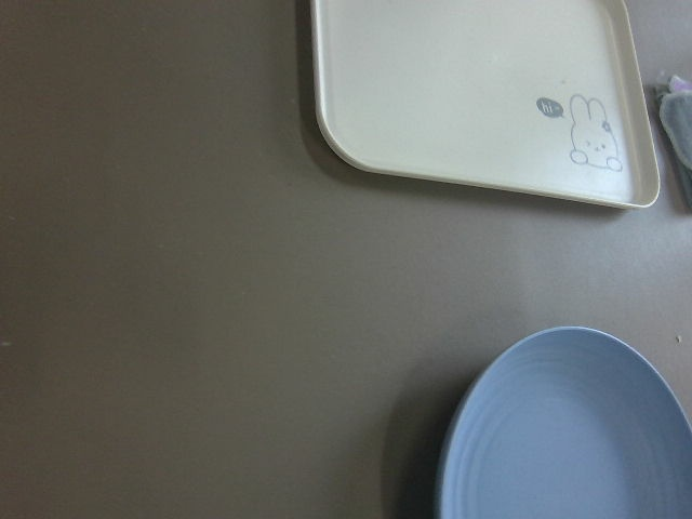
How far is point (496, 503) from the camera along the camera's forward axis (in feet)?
0.973

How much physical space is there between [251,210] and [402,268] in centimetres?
9.8

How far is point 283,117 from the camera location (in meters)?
0.297

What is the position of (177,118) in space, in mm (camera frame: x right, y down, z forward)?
(-91, -78, 271)

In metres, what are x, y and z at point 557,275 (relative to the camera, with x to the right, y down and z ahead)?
(0.152, 0.009, 0.362)

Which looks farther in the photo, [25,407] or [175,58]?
[175,58]

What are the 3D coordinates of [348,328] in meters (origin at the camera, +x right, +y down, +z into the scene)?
(0.001, 0.037, 0.285)

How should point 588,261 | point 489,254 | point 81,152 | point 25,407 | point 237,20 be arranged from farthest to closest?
point 588,261, point 489,254, point 237,20, point 81,152, point 25,407

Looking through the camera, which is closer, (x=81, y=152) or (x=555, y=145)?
(x=81, y=152)

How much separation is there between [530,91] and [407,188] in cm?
15.1

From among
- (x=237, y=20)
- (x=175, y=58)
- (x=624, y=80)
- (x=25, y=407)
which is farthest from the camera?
(x=624, y=80)

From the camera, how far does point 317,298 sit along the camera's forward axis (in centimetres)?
28.1

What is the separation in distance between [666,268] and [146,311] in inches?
15.77

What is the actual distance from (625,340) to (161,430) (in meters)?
0.329

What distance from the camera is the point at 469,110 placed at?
1.179ft

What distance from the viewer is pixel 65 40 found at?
0.835 feet

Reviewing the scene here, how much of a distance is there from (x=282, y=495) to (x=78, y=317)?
130mm

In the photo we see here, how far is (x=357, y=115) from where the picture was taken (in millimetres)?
318

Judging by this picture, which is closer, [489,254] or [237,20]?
[237,20]

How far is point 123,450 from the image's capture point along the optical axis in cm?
22.6

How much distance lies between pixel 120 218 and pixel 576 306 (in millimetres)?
306

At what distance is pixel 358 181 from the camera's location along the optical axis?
0.309 m

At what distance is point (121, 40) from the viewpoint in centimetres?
26.7
